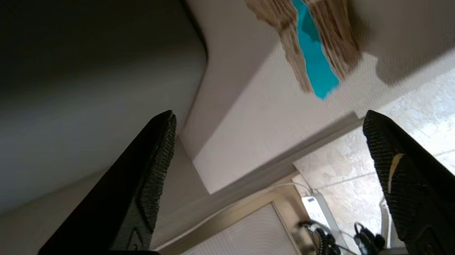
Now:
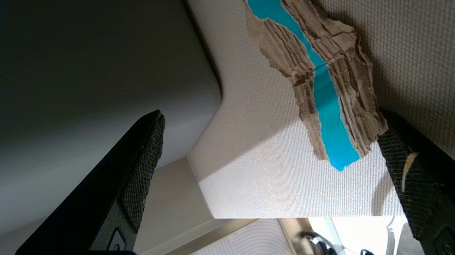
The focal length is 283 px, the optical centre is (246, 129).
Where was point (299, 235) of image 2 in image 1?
[297, 225]
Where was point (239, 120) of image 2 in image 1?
[226, 76]
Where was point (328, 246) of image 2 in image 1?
[326, 233]
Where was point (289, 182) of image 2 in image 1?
[273, 120]
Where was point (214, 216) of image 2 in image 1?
[209, 191]
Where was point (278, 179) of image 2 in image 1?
[265, 121]
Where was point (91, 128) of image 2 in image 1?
[92, 80]
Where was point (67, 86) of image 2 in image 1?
[69, 44]
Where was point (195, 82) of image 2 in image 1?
[184, 43]
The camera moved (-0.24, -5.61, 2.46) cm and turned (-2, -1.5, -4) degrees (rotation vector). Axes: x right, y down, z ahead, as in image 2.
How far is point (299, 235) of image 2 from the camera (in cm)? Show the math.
In image 1: (297, 225)
Lens distortion: small
With the camera's turn undone = (297, 225) rotated by (2, 1.5, 4) degrees = (298, 218)
Disparity in y = 218 - 235 = -17 px
Pixels from centre = 218 - 129 = 89 px
Depth = (focal length · move down - pixels from centre · move ahead) / disparity = (283 · (-5.61) - 89 · 2.46) / (-17) = (-1587.63 - 218.94) / (-17) = -1806.57 / (-17) = 106.3 cm
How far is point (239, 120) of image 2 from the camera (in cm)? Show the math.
In image 1: (226, 76)
Lens distortion: small
With the camera's turn undone = (226, 76) rotated by (2, 1.5, 4) degrees = (237, 65)
Disparity in y = 65 - 120 = -55 px
Pixels from centre = 65 - 129 = -64 px
Depth = (focal length · move down - pixels from centre · move ahead) / disparity = (283 · (-5.61) - (-64) · 2.46) / (-55) = (-1587.63 - (-157.44)) / (-55) = -1430.19 / (-55) = 26.0 cm
